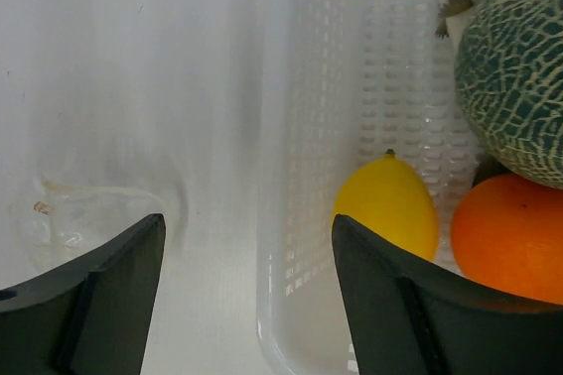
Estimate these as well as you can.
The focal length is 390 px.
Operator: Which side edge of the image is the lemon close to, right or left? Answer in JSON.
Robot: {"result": "right"}
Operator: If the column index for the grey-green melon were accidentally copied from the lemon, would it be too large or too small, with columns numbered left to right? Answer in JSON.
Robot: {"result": "too small"}
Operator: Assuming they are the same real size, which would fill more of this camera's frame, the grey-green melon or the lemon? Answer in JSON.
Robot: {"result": "the grey-green melon"}
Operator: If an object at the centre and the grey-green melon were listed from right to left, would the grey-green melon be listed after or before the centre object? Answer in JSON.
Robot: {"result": "before"}
